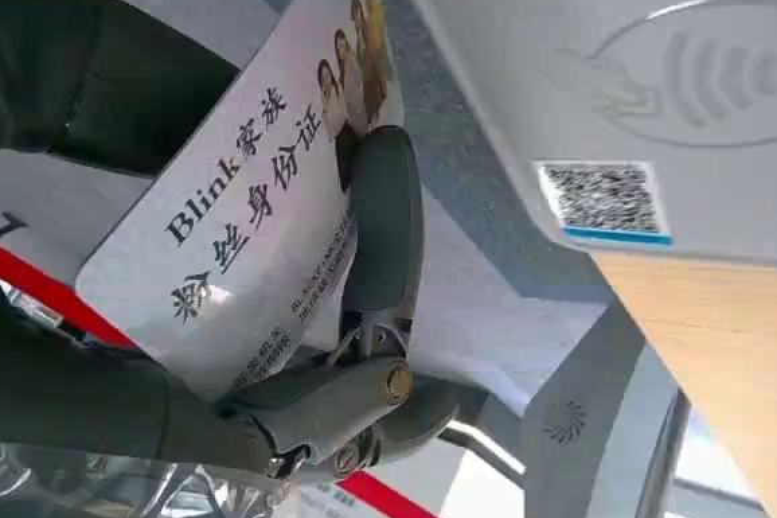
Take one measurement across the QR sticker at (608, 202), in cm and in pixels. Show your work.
Real size ≈ 2.2 cm
Opposite edges: (546, 201), (659, 204)
Apparent size = √((659 - 546)² + (204 - 201)²) = 113 px
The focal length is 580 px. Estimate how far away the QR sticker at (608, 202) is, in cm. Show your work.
Distance from the camera = focal length × real size / apparent size = 580 × 2.2 / 113 = 11.3 cm
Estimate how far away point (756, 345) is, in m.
0.189
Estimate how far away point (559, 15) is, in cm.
8.5
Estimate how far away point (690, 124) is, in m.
0.090
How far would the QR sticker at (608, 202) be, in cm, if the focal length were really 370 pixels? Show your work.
Distance from the camera = focal length × real size / apparent size = 370 × 2.2 / 113 = 7.2 cm
